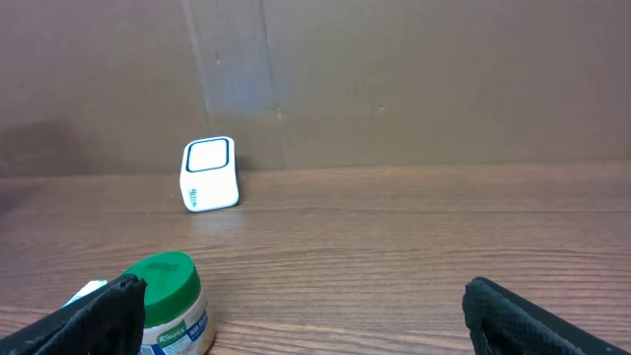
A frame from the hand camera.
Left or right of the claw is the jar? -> left
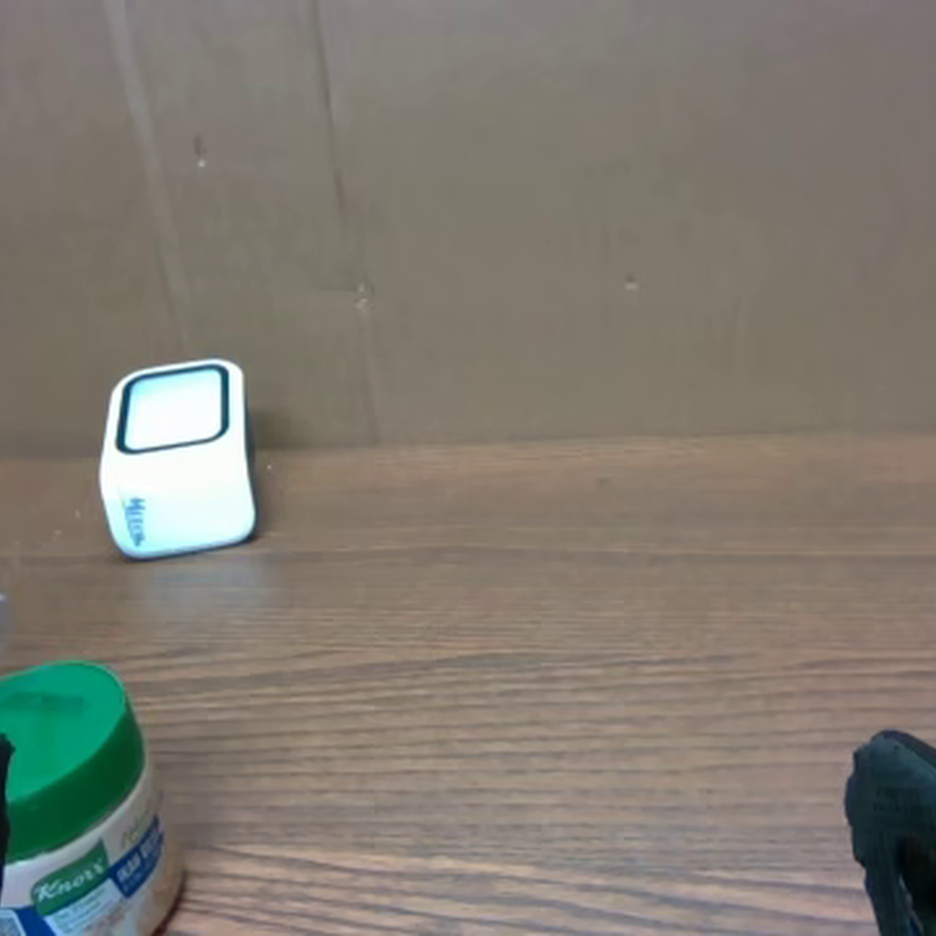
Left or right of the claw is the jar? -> left
